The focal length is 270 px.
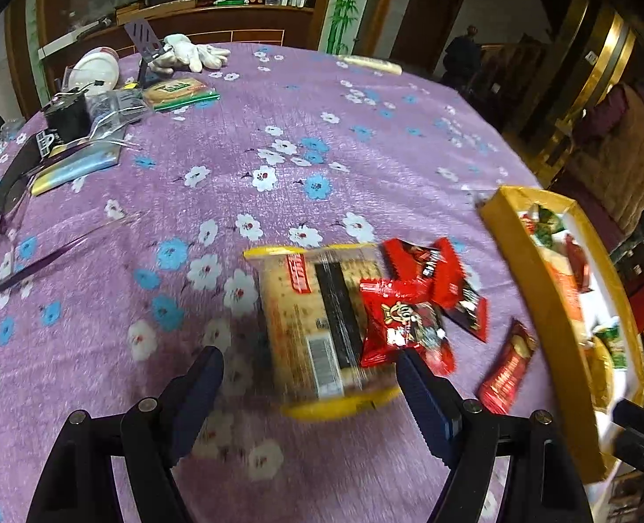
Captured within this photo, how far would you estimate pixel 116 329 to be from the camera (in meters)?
0.12

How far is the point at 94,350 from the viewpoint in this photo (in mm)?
107

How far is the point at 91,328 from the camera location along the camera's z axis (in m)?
0.11

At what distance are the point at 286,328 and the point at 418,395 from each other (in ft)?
0.22

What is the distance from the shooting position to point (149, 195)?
172 mm

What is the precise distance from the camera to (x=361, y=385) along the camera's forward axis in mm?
118

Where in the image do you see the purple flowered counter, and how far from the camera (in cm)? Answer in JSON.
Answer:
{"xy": [226, 149], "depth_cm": 21.4}

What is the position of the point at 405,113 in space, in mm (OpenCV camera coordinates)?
(127, -225, 354)

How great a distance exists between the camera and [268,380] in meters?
0.13

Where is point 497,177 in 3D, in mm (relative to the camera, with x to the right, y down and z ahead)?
(252, -123, 317)

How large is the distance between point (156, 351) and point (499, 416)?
15.6 centimetres

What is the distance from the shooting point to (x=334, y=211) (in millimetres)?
198

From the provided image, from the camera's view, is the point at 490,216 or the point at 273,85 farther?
the point at 273,85

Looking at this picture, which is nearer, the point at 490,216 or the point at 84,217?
the point at 84,217

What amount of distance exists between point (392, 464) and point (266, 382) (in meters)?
0.08

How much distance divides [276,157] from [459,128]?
1.169 feet

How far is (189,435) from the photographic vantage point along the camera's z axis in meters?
0.07

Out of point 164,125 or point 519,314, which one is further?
point 164,125

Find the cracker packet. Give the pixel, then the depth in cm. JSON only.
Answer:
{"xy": [314, 320], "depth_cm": 13.1}
